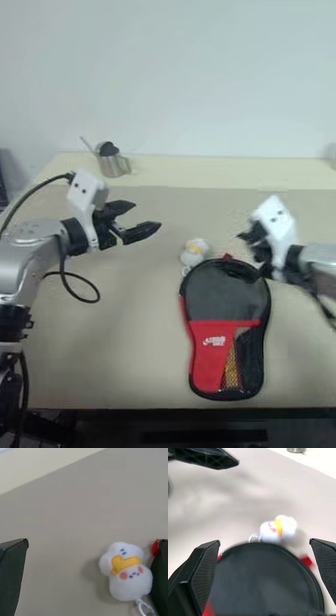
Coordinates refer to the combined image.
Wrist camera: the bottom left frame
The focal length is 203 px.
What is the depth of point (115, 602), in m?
0.221
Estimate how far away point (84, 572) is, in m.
0.247
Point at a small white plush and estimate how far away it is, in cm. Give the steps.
Pixel: (126, 570)
Endpoints: (114, 543), (138, 599)
Apparent size = √((138 - 114)² + (599 - 543)²) = 61 px
True size ≈ 6.9 cm
Depth = focal length × true size / apparent size = 203 × 6.9 / 61 = 23.0 cm
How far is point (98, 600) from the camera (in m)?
0.223
